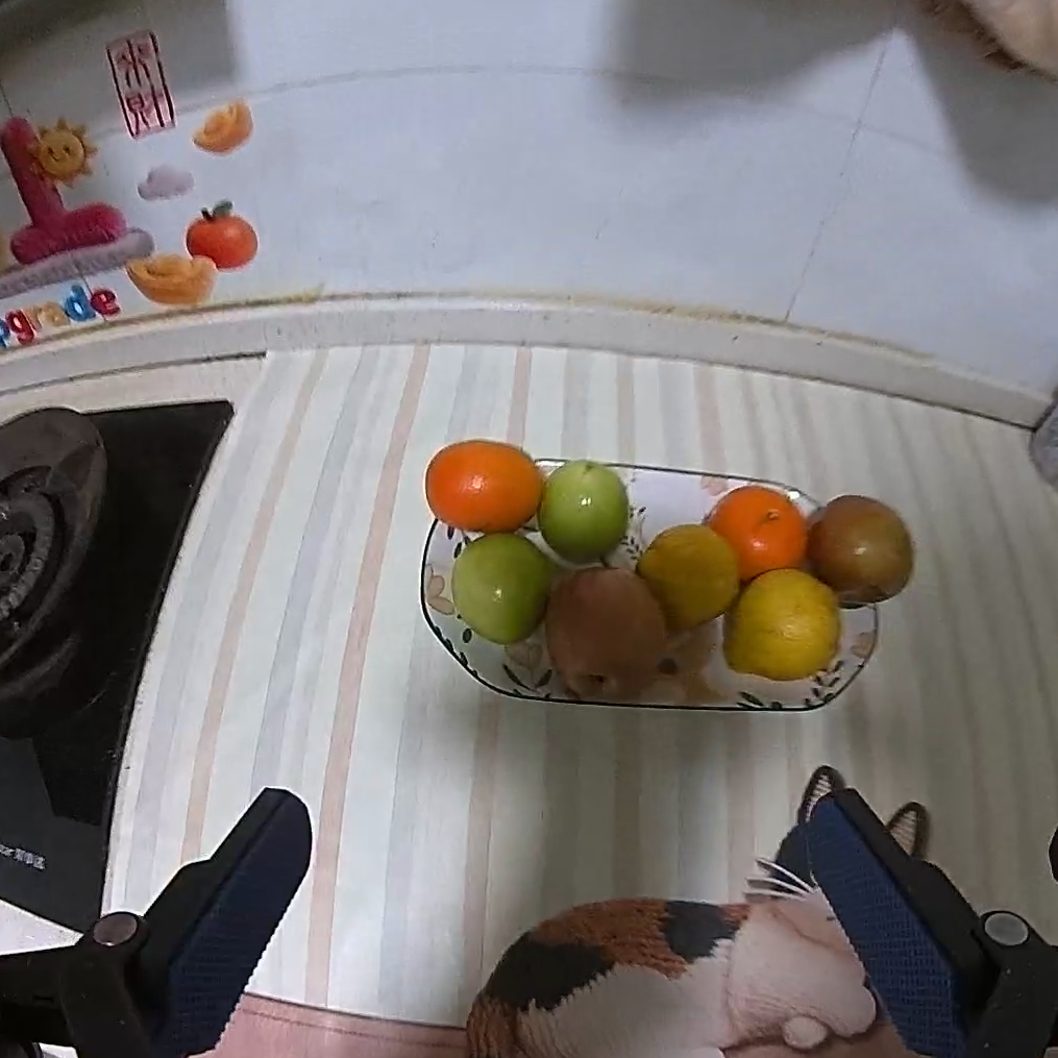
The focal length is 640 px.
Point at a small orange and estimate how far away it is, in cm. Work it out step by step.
Position in the image: (478, 487)
Endpoints: (425, 486), (542, 486)
Size in the image = 542 - 425 = 117 px
Actual size ≈ 6.4 cm
Distance = focal length * actual size / size in the image = 640 * 6.4 / 117 = 35.0 cm
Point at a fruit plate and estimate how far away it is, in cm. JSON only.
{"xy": [664, 497], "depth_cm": 40.3}
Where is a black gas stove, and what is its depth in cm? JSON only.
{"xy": [21, 582], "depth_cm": 34.0}
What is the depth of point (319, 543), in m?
0.396
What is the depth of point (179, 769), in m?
0.324
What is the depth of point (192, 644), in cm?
35.9
